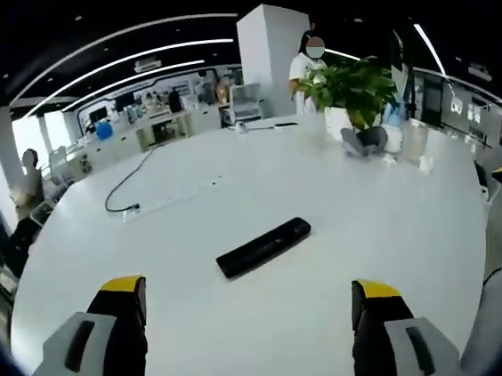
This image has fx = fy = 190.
Operator: If the potted plant were stacked directly on top of the long black remote control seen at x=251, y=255, which way would the potted plant have to shift sideways in the image: right or left?
Robot: left
Operator: Sorting the long black remote control and the potted plant by pixel x in descending order, which comes first, the potted plant or the long black remote control?
Robot: the potted plant
Operator: If the camera may only move in a straight line, which of the long black remote control or the potted plant is the shorter trip to bump?
Robot: the long black remote control
Operator: If rows were numbered upward starting from the bottom edge, which of the potted plant or the long black remote control would be in a lower-numbered row?
Robot: the long black remote control
Operator: Of the statements the long black remote control is nearer or the potted plant is nearer, regarding closeness to the lens, which one is an error?
Robot: the potted plant is nearer
